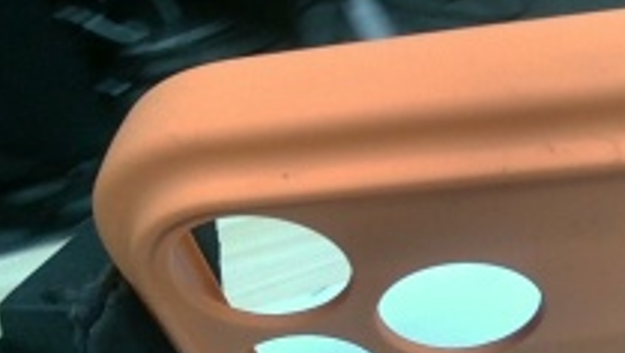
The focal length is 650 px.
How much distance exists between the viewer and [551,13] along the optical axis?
168.4 centimetres

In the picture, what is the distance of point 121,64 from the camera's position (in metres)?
1.646

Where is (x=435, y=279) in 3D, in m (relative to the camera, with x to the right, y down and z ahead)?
(0.063, 0.052, 0.325)

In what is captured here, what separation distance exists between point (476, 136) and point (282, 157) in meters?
0.016

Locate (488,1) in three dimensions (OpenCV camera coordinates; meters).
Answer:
(0.494, -0.490, 1.756)

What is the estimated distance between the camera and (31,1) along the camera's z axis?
3.701ft

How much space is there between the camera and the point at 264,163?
56mm

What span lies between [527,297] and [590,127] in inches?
11.05

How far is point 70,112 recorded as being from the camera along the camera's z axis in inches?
50.58

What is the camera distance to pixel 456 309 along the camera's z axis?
31.1cm

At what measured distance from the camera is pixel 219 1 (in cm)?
159.5

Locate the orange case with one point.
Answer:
(503, 255)

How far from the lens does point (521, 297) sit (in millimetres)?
309
